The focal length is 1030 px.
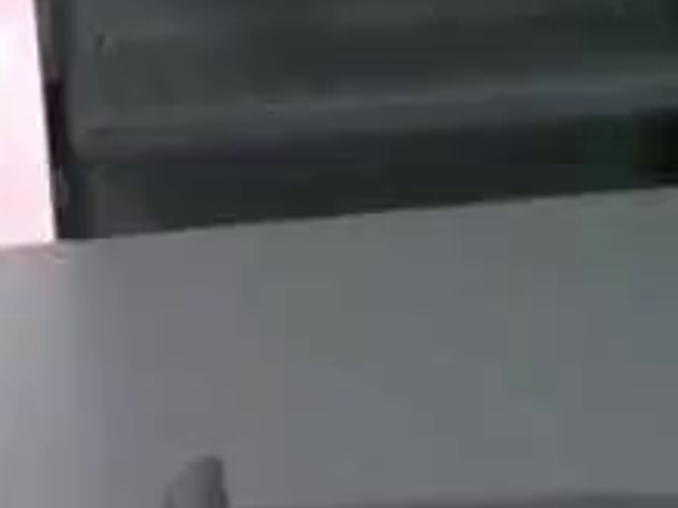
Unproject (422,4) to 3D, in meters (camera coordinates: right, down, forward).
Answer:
(0.111, -0.356, 1.531)

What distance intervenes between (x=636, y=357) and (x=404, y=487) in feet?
0.501

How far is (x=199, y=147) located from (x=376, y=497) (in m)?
0.799

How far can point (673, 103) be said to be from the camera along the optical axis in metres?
1.277

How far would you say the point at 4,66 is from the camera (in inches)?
62.41

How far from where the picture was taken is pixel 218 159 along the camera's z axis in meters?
1.497

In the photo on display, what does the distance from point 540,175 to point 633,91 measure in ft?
1.307

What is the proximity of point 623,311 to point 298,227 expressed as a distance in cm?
19.6

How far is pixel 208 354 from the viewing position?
1.551ft

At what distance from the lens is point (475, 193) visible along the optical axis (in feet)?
5.341

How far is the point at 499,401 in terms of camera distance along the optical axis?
0.442 m

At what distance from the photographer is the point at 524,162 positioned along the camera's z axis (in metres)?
1.633

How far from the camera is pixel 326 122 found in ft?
3.816

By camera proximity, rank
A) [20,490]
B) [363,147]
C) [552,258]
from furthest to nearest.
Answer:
1. [363,147]
2. [552,258]
3. [20,490]

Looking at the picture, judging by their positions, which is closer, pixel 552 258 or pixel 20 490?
pixel 20 490

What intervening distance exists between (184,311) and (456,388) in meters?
0.147

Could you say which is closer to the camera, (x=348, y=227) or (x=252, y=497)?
(x=252, y=497)

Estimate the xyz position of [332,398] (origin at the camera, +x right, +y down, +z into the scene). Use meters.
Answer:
(-0.004, 0.061, 0.440)

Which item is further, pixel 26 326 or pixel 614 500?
pixel 26 326

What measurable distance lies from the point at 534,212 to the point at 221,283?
0.696 ft

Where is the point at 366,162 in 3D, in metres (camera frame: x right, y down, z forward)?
(0.034, -0.134, 1.563)

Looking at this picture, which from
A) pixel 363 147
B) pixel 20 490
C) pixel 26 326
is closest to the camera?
pixel 20 490

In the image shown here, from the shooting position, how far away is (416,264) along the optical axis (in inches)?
22.89
